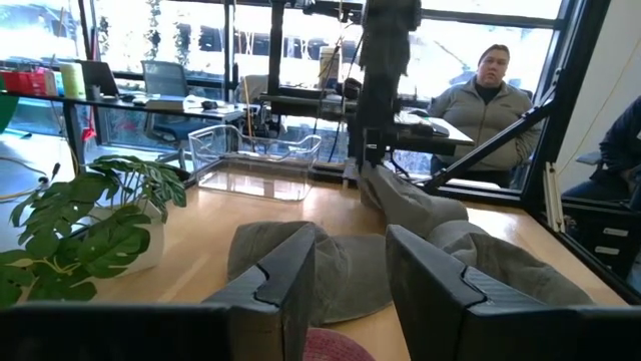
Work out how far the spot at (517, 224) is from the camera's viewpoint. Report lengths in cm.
Approximately 66.0 cm.
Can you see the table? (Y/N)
Y
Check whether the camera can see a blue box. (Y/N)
N
